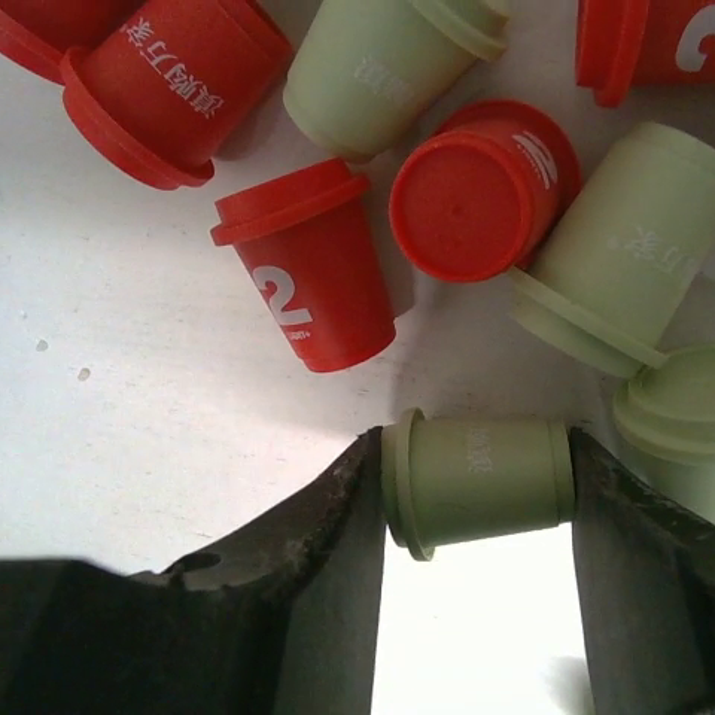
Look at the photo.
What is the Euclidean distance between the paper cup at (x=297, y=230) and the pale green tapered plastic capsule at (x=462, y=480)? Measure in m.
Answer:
0.063 metres
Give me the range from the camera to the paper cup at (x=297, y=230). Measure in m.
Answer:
0.120 metres
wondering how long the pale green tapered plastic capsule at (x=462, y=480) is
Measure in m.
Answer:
0.041 metres
